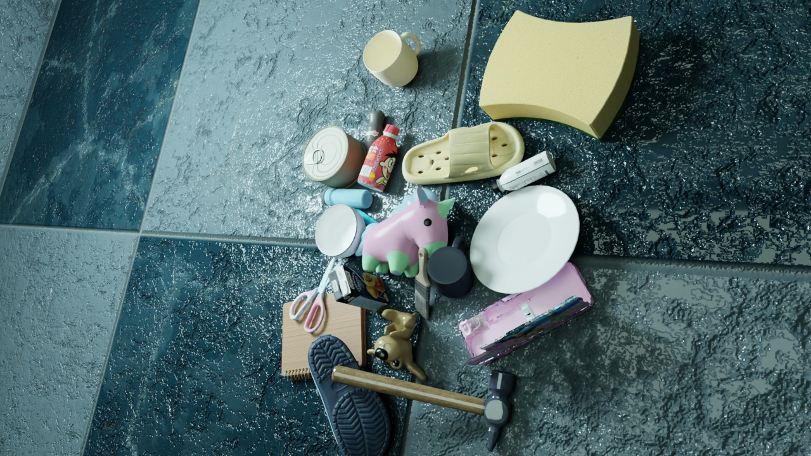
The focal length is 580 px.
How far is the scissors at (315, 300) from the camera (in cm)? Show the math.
Opposite edges: (333, 257), (308, 332)
Actual size across the view ≈ 16.9 cm
Size in the image = √((333 - 308)² + (332 - 257)²) = 79 px
Distance from the camera = focal length · actual size / size in the image = 580 · 16.9 / 79 = 124.1 cm
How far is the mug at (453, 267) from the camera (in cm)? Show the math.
Opposite edges: (441, 247), (458, 298)
Actual size across the view ≈ 9.6 cm
Size in the image = √((458 - 441)² + (298 - 247)²) = 54 px
Distance from the camera = focal length · actual size / size in the image = 580 · 9.6 / 54 = 103.1 cm
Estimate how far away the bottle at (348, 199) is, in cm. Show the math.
Opposite edges: (323, 197), (372, 199)
Actual size across the view ≈ 10.7 cm
Size in the image = √((372 - 323)² + (199 - 197)²) = 49 px
Distance from the camera = focal length · actual size / size in the image = 580 · 10.7 / 49 = 126.7 cm
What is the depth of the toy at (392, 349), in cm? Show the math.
Opposite edges: (416, 311), (416, 376)
Actual size across the view ≈ 12.0 cm
Size in the image = 376 - 311 = 65 px
Distance from the camera = focal length · actual size / size in the image = 580 · 12.0 / 65 = 107.1 cm
